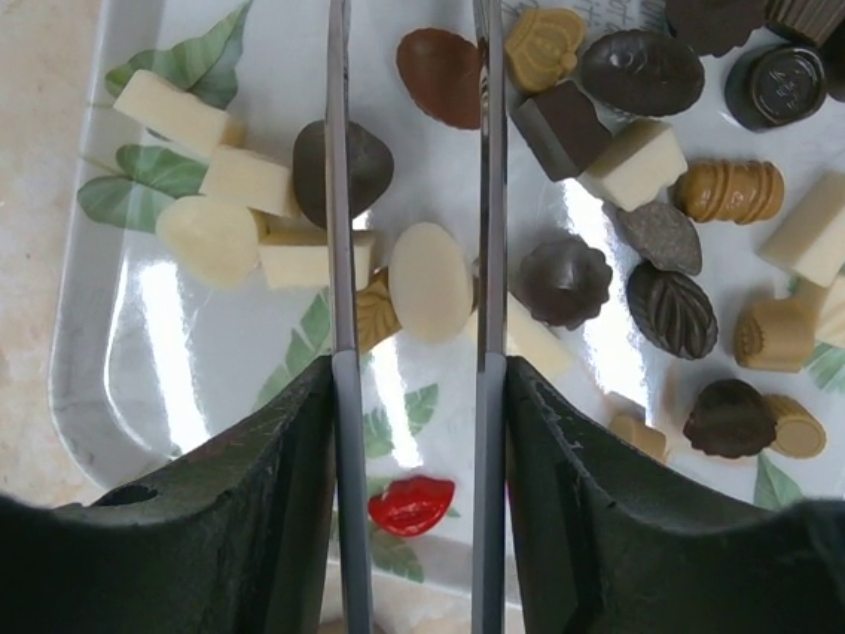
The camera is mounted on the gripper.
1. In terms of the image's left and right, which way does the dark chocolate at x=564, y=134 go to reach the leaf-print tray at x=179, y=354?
left
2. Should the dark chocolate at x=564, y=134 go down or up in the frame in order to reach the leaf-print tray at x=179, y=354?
down
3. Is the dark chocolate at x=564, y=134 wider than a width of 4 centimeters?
Nope.
